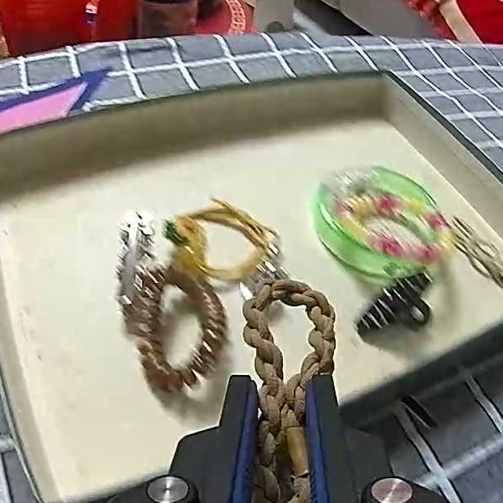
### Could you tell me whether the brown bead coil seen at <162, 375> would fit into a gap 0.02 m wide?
no

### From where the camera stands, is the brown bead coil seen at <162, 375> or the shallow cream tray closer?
the brown bead coil

